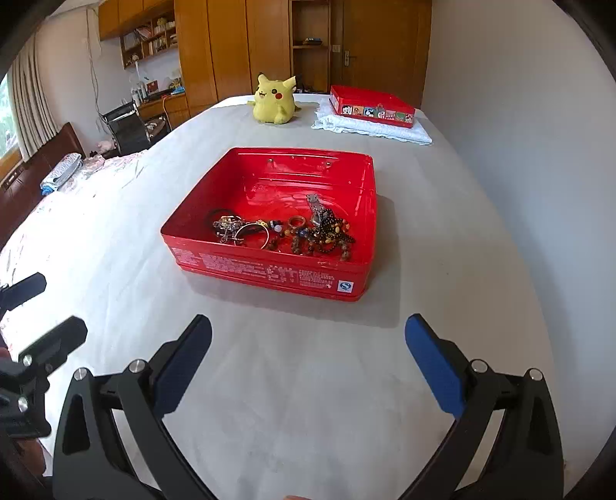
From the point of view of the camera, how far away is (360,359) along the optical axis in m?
0.213

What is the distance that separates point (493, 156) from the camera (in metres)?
0.947

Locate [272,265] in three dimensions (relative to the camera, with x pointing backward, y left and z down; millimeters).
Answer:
(-232, 36, 13)

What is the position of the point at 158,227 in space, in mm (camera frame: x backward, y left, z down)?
(-339, 256, -41)

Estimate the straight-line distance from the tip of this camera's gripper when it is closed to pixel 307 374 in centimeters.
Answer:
11.0

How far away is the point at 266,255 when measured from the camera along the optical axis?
222 millimetres

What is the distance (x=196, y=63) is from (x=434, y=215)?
240.9 centimetres

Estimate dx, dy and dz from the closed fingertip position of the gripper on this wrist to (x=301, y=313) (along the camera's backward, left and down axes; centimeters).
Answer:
(-11.9, 1.0, 3.0)

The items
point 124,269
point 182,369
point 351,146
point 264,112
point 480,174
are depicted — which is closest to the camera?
point 182,369

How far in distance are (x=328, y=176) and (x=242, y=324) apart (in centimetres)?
27.8

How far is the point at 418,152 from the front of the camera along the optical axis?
526 millimetres

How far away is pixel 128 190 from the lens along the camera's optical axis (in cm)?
42.8

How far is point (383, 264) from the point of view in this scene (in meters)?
0.290

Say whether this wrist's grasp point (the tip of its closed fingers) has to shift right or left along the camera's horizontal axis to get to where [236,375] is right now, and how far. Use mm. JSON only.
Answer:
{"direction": "left", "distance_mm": 72}

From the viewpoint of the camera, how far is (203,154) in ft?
1.668

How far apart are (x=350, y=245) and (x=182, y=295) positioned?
0.225 meters

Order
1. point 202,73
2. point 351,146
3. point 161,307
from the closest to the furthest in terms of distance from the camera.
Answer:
point 161,307 < point 351,146 < point 202,73

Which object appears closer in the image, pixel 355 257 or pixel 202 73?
pixel 355 257

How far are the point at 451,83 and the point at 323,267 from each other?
2.081m

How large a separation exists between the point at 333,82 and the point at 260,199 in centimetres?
243.7

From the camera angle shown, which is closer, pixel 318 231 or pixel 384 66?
pixel 318 231

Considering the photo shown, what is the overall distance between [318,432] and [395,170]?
46.8 centimetres

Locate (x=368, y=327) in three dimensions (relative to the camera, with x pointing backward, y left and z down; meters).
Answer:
(-0.235, -0.063, 0.080)

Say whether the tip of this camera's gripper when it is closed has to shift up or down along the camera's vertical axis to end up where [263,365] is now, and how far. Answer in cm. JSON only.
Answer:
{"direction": "down", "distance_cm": 7.4}

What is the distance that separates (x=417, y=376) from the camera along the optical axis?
0.196m

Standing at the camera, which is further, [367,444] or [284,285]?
[284,285]

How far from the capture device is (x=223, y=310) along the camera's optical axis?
24.9 cm
